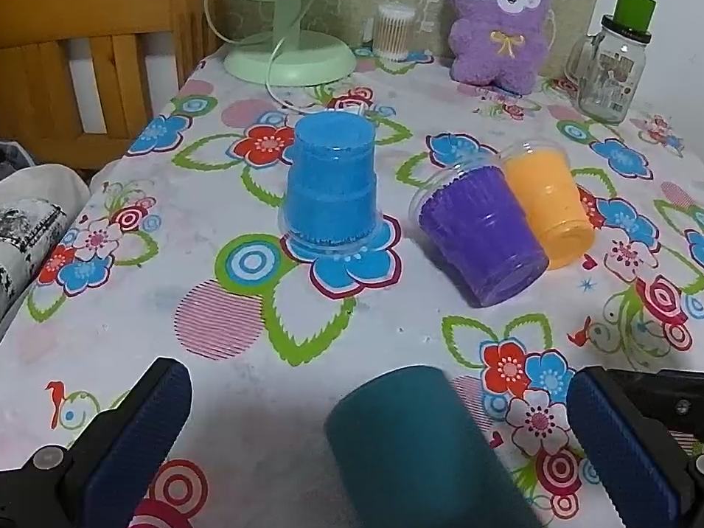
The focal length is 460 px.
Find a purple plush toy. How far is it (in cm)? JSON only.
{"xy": [500, 13], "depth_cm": 52.6}
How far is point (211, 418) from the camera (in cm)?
21.6
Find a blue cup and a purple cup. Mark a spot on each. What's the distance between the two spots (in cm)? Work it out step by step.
Blue cup: at (331, 183), depth: about 29.0 cm
Purple cup: at (478, 234), depth: about 27.7 cm
Gap in the image plane: about 9.8 cm
Depth gap = 29.0 - 27.7 = 1.3 cm
Distance = sqrt(gap in the image plane^2 + depth gap^2) = sqrt(9.8^2 + 1.3^2) = 9.9 cm
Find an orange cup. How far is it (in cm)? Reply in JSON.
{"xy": [548, 205], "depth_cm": 30.6}
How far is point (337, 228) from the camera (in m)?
0.309
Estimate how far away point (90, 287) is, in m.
0.266
